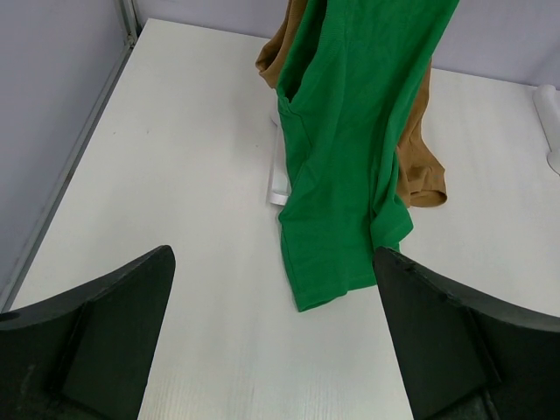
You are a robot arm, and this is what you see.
The range from the camera to point column 387, row 309 is 13.8 cm.
The range from the camera to point column 374, row 93 is 43.6 cm.
The range from the camera to point column 237, row 134 is 54.5 cm.
The range from the camera to point column 58, row 278 is 40.4 cm.
The range from the camera to point column 441, row 189 is 52.0 cm.
The range from the camera to point column 120, row 230 is 44.3 cm.
